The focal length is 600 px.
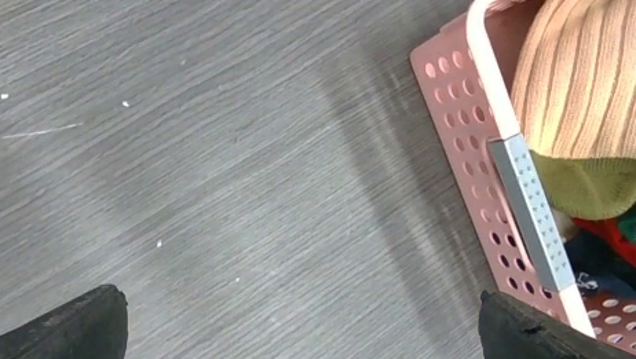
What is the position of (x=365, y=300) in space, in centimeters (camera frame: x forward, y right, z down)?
(34.0, 2.7, 7.0)

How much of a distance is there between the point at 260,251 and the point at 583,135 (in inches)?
6.86

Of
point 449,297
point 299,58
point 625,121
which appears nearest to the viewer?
point 625,121

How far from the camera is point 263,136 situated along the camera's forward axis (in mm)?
324

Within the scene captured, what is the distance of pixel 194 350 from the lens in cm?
30.8

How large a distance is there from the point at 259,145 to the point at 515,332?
0.221 meters

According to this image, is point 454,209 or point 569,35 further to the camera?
point 454,209

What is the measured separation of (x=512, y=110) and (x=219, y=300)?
18.0cm

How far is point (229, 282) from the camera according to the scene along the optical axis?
12.42 inches

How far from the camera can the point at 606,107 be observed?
296 millimetres

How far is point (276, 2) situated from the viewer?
1.081ft

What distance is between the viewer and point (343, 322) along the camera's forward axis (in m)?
0.335

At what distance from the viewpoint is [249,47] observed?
1.063 feet

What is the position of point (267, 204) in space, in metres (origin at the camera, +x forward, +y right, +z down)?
(0.324, -0.027, 0.014)

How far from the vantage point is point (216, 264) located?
0.314 meters

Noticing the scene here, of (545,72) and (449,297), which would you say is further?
(449,297)

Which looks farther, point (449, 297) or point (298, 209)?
point (449, 297)

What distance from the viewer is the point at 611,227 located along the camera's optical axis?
33.3cm

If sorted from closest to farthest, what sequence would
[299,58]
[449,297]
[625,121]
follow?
[625,121]
[299,58]
[449,297]

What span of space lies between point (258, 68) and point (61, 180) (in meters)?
0.117

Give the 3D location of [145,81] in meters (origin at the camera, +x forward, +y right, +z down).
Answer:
(0.306, -0.088, -0.049)

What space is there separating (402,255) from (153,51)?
17.8cm

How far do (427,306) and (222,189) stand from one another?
14.1 centimetres
